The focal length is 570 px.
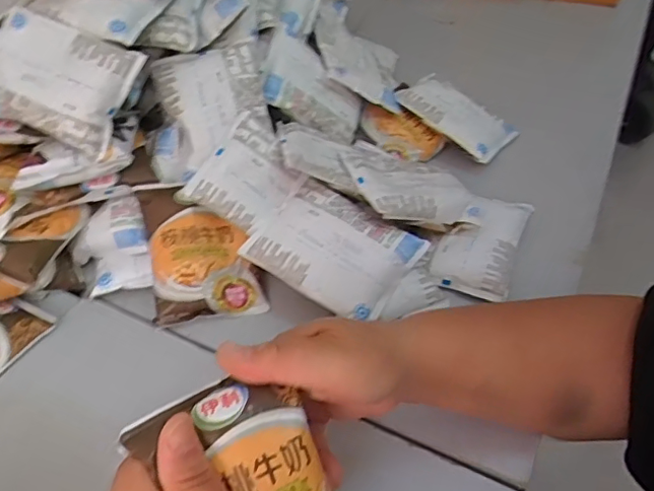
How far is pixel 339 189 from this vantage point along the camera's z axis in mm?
504

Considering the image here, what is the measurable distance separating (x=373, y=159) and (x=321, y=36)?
18.4 centimetres

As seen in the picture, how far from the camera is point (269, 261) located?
478 millimetres

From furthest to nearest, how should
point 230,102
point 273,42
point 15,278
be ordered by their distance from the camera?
1. point 273,42
2. point 230,102
3. point 15,278

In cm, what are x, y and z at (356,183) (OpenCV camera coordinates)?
(2.6, -5.5, 49.9)

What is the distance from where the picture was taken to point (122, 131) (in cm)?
50.9

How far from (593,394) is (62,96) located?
448mm

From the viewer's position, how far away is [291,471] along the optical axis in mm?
291

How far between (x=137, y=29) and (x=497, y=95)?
0.86 meters

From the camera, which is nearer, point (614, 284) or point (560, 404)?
point (560, 404)

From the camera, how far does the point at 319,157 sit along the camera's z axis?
51.8cm

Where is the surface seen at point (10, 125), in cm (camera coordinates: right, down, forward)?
(-27.3, -10.4, 49.1)

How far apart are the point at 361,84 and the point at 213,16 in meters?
0.16

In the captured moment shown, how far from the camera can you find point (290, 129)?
54.0 cm

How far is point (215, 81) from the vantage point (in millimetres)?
513

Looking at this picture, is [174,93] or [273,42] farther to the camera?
[273,42]

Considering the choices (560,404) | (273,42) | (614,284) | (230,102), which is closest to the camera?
(560,404)

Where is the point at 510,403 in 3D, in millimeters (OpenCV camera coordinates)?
(118, 102, 367)

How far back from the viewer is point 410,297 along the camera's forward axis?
1.564 ft

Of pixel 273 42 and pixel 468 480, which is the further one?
pixel 273 42

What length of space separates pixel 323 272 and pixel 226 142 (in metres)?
0.14

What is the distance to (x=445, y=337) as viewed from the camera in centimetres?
35.0

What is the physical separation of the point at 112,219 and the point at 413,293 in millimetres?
273
